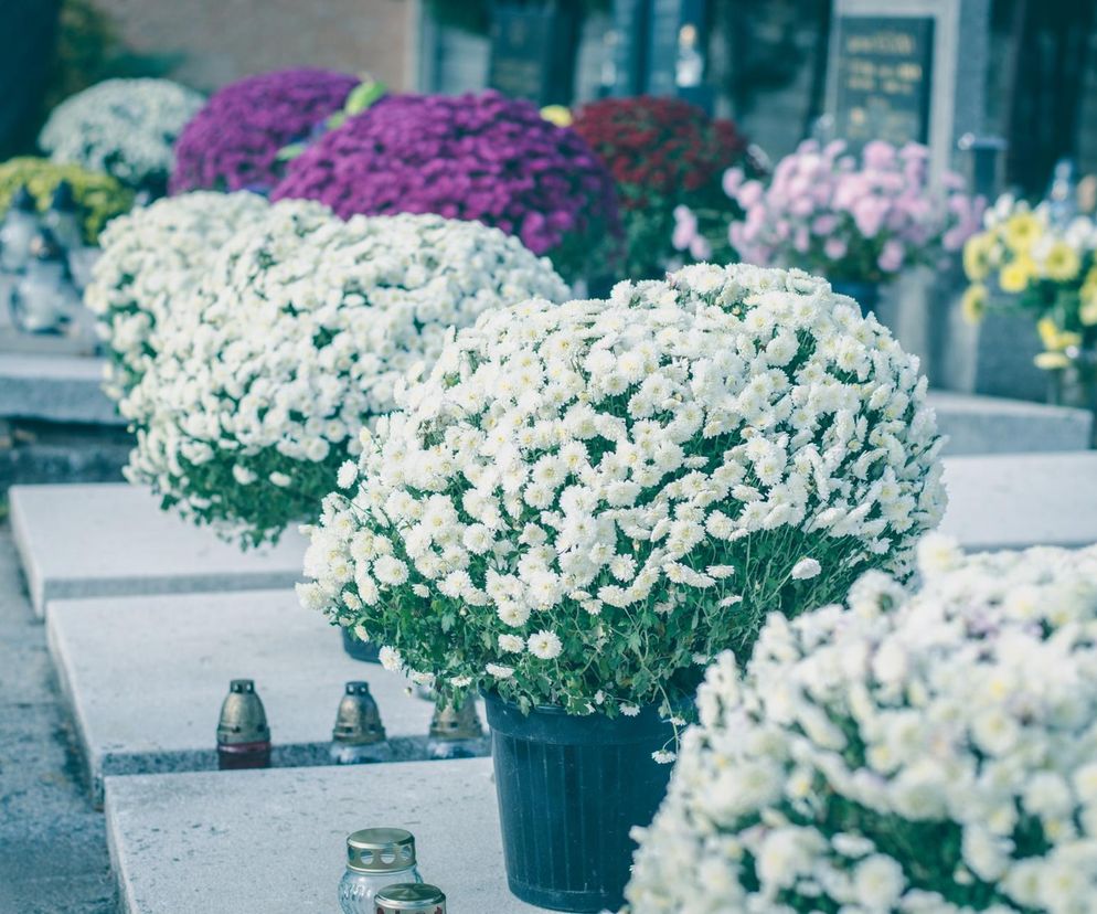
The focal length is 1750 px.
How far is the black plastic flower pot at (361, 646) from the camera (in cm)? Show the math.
Endpoints: (341, 639), (380, 662)
Physical span ≈ 11.7 cm
Span in the image = √((380 - 341)² + (662 - 639)²) = 45 px
Depth = focal length × physical span / span in the image = 1750 × 11.7 / 45 = 455.0 cm
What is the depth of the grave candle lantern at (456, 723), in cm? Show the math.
Endpoints: (468, 696), (468, 757)
Physical span ≈ 13.8 cm
Span in the image = 757 - 696 = 61 px
Depth = focal length × physical span / span in the image = 1750 × 13.8 / 61 = 395.9 cm
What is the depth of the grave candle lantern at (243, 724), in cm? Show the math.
Endpoints: (241, 679), (244, 769)
Physical span ≈ 19.4 cm
Span in the image = √((244 - 241)² + (769 - 679)²) = 90 px
Depth = focal length × physical span / span in the image = 1750 × 19.4 / 90 = 377.2 cm
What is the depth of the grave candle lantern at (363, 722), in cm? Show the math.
Endpoints: (358, 681), (358, 763)
Physical span ≈ 18.3 cm
Span in the image = 763 - 681 = 82 px
Depth = focal length × physical span / span in the image = 1750 × 18.3 / 82 = 390.5 cm
